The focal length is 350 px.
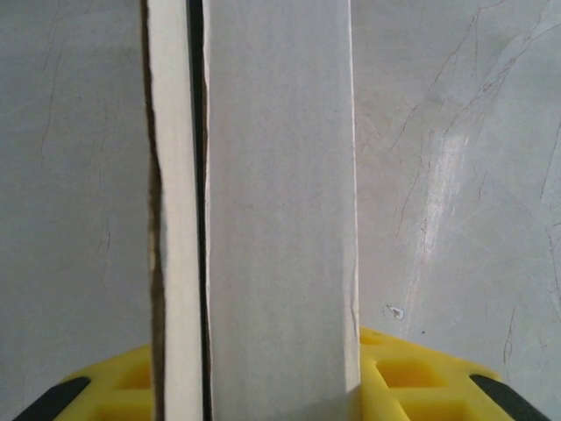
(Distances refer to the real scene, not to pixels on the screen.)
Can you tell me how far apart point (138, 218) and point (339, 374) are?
15.6 cm

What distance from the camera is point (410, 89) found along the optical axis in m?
0.20

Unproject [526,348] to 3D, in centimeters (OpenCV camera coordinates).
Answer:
(14.9, 8.1, 20.2)

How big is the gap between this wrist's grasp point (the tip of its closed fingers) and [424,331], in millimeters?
140

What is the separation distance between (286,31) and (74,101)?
0.558ft

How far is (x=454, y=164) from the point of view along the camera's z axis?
0.20 metres

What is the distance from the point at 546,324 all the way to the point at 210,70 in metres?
0.24

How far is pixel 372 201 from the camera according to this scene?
0.20m

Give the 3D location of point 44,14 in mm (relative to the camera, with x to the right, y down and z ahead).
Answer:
(-129, -110, 191)

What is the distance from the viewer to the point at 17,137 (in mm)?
187

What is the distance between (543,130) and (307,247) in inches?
8.70

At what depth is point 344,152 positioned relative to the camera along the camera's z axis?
6.5 centimetres

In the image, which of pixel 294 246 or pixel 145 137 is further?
pixel 145 137

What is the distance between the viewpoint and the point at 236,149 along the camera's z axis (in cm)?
6.4

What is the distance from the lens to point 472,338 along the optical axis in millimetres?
200

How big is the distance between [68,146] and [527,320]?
0.929 ft

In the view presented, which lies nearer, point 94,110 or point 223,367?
point 223,367

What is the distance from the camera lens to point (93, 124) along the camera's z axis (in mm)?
190

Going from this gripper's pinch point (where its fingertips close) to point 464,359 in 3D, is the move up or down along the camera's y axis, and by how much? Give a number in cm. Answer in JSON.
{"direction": "down", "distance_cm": 5.1}

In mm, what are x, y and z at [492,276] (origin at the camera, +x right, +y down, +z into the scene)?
(128, 39, 202)

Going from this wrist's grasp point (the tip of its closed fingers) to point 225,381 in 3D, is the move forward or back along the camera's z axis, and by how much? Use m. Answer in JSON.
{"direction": "back", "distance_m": 0.031}

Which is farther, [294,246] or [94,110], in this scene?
[94,110]

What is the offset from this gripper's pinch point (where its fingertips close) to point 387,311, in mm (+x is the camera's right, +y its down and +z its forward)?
(64, 22, 104)

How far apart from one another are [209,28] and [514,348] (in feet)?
0.77

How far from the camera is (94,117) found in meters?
0.19
